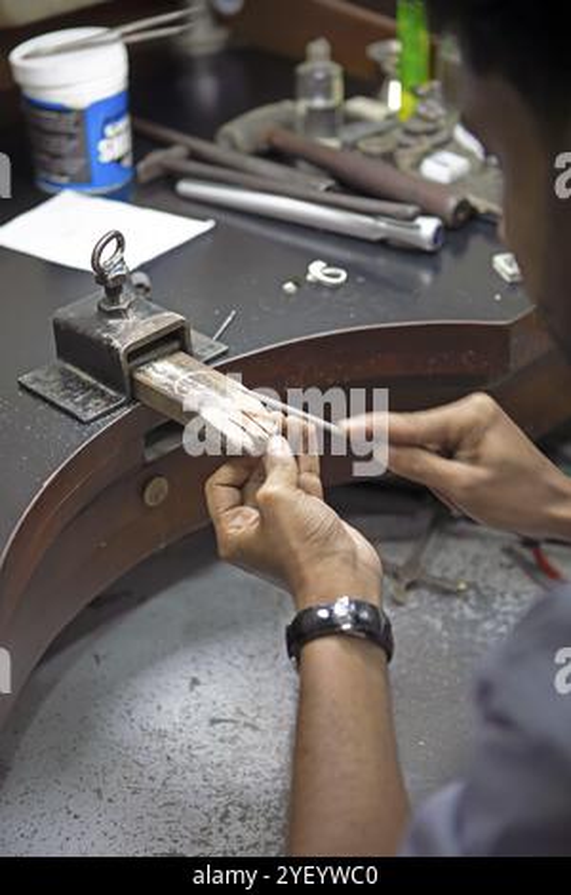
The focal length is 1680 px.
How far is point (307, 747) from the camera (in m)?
0.959
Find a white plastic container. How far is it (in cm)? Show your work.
Pixel: (77, 113)
Endpoints: (58, 31), (96, 193)
Span in the image = √((96 − 58)² + (193 − 31)²) = 166 px
Actual span ≈ 13.1 cm
Distance = focal length × actual span / span in the image = 1680 × 13.1 / 166 = 132.6 cm
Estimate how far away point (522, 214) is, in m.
0.910
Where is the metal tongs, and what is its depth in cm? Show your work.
Pixel: (124, 33)
Endpoints: (25, 56), (193, 18)
Span in the image = √((193 − 25)² + (56 − 18)²) = 172 px
Actual span ≈ 14.8 cm
Distance = focal length × actual span / span in the image = 1680 × 14.8 / 172 = 144.6 cm
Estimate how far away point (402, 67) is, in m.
1.504
